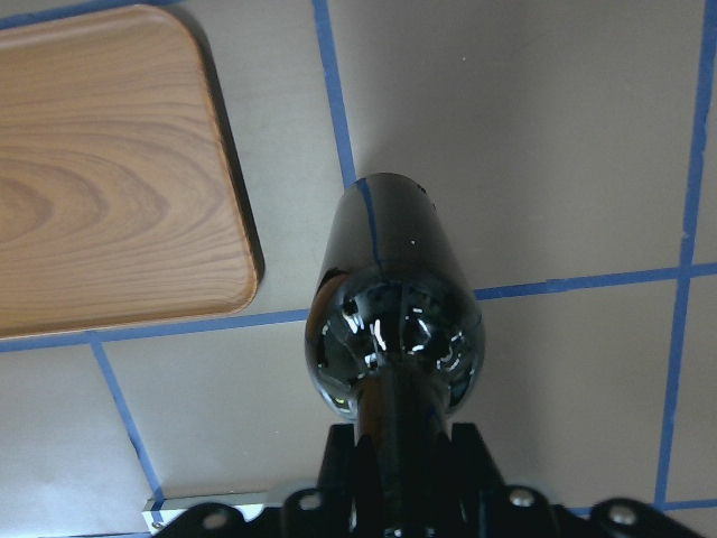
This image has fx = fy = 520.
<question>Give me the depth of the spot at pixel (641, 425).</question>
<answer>approx. 453 mm</answer>
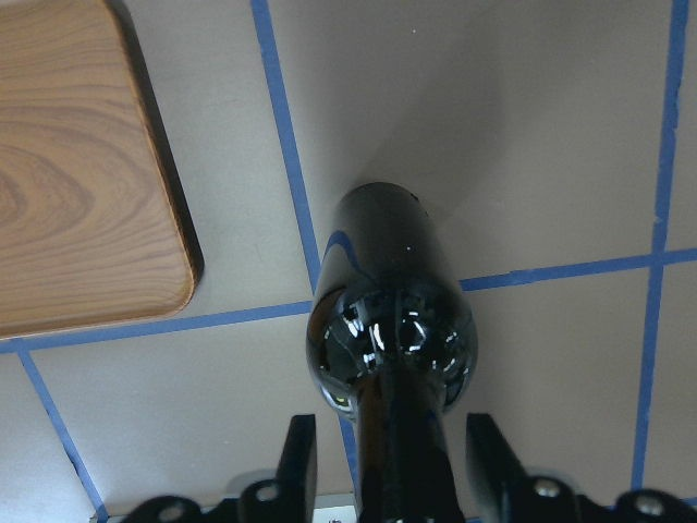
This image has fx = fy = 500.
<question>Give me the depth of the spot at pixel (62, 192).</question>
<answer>approx. 341 mm</answer>
